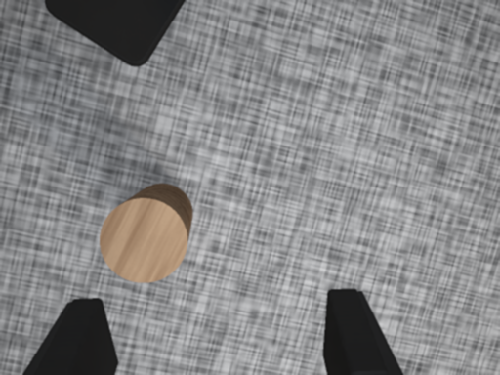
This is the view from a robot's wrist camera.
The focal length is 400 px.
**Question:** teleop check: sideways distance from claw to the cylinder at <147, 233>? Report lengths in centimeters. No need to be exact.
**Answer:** 4 cm to the left

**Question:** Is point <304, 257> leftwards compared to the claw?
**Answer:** no

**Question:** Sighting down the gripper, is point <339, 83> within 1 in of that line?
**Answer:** no

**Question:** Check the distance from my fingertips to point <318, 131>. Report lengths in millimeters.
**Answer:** 193 mm

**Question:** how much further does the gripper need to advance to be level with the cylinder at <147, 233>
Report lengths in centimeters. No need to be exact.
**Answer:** 8 cm

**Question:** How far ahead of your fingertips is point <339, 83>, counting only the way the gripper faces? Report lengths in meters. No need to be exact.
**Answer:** 0.20 m

